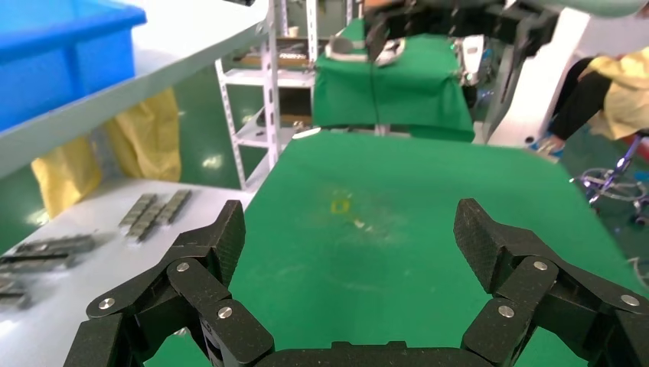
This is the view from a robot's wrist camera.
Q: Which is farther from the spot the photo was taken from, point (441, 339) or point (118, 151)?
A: point (118, 151)
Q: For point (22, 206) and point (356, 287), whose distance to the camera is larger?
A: point (22, 206)
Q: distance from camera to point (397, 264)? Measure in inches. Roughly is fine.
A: 19 inches
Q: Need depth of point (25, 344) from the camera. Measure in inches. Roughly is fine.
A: 20 inches
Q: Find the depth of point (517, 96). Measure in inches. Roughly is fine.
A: 70 inches
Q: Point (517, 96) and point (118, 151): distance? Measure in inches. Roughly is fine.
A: 74 inches
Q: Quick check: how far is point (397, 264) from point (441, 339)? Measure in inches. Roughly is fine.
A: 5 inches
